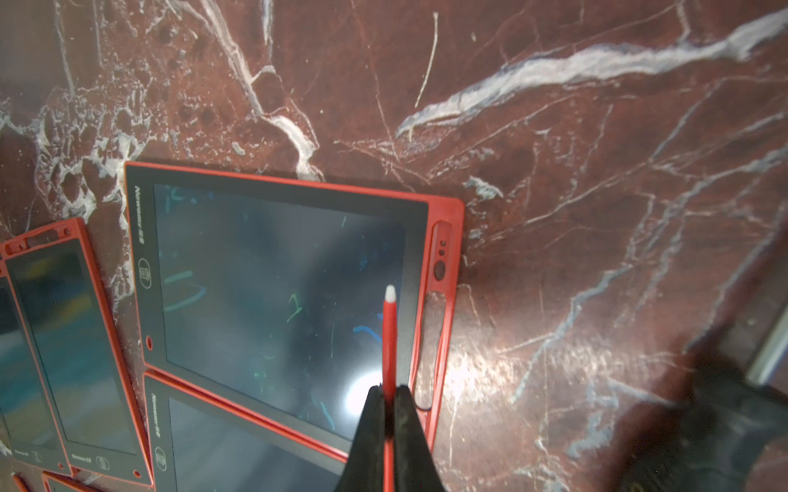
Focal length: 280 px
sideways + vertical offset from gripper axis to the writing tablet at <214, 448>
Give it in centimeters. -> Left 12.7 cm, down 12.8 cm.
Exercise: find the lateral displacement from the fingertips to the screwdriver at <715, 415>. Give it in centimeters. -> Right 10.6 cm.
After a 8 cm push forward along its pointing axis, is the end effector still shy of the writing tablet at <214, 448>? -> No.
